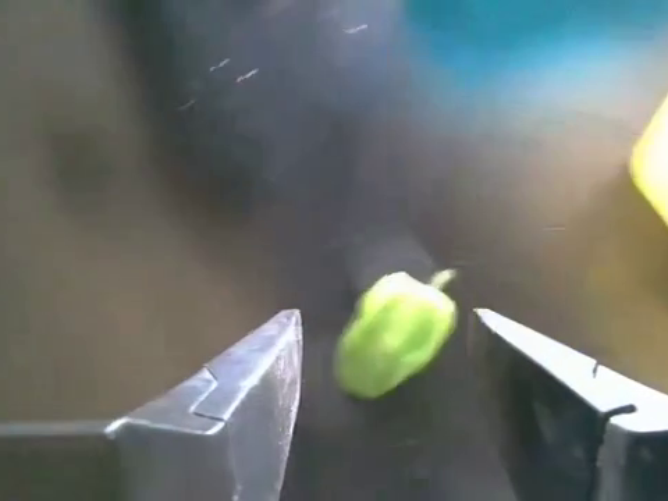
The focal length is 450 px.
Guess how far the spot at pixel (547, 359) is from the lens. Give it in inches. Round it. Roughly 3 inches.
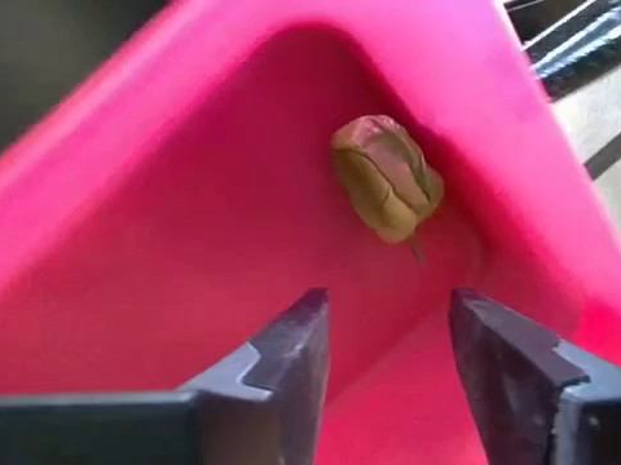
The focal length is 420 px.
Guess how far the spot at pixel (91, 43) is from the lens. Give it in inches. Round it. Roughly 5 inches.
